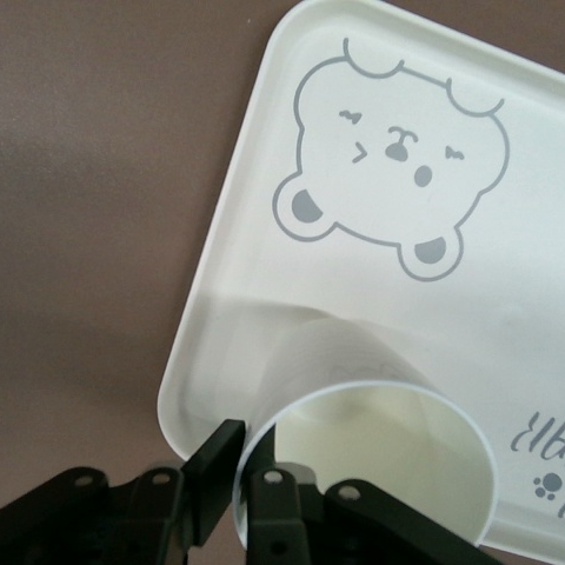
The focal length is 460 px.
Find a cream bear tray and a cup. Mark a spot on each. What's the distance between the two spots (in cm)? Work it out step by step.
Cream bear tray: at (433, 188), depth ≈ 21.2 cm
Cup: at (352, 412), depth ≈ 21.5 cm
Difference in the image plane ≈ 11.1 cm
Depth difference = 21.5 - 21.2 = 0.3 cm
Straight-line distance = √(difference in the image plane² + depth difference²) = √(11.1² + 0.3²) = 11.1 cm
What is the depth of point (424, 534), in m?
0.095
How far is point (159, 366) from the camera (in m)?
0.221
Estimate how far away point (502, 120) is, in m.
0.209
